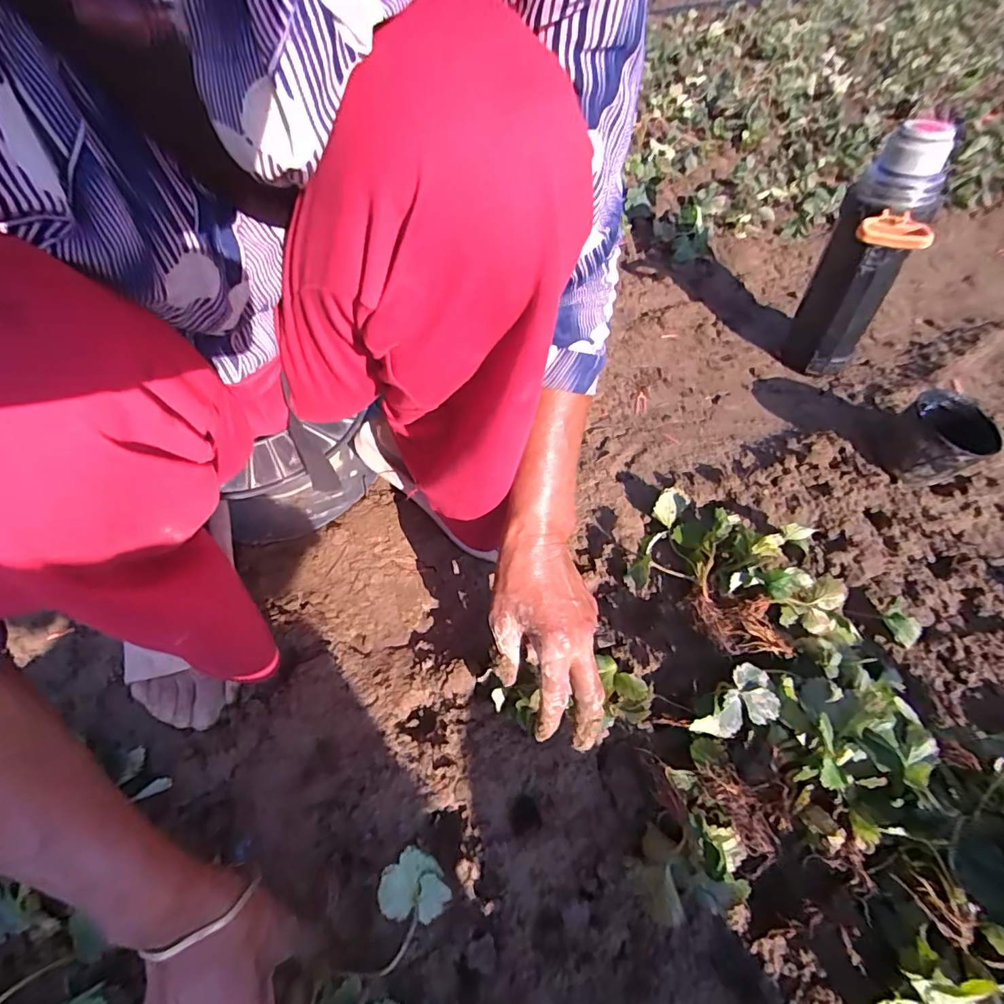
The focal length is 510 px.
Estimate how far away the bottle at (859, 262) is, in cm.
62.7
